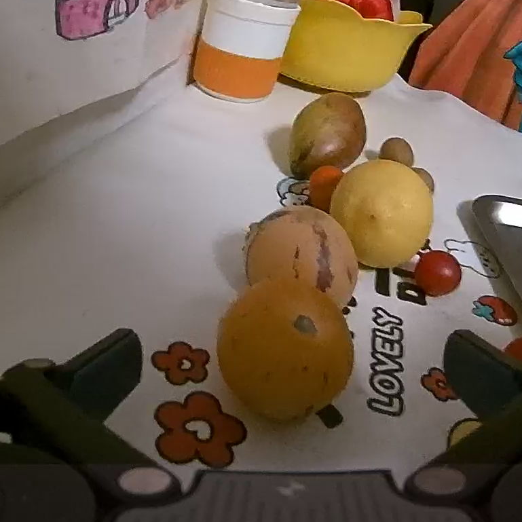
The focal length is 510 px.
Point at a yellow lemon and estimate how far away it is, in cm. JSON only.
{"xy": [381, 212], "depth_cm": 23.9}
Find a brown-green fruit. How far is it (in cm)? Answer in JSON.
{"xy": [329, 134], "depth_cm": 33.1}
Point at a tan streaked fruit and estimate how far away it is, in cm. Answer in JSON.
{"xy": [303, 255], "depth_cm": 19.9}
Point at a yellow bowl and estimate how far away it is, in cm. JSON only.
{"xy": [349, 48], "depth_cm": 47.9}
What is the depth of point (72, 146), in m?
0.28
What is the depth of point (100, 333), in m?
0.18
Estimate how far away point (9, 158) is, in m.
0.22
